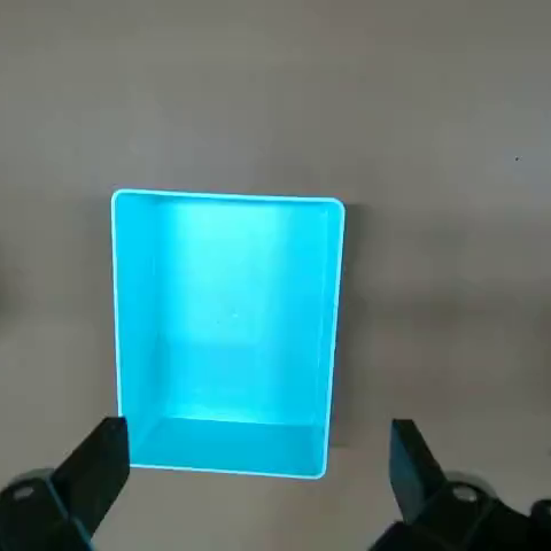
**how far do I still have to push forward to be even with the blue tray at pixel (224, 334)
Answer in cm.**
42.6

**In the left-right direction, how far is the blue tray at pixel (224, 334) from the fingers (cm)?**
left by 8.0

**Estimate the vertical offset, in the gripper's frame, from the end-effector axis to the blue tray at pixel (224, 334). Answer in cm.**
down by 7.4

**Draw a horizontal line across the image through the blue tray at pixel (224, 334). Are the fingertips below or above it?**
below

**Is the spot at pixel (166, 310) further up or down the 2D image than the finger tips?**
up

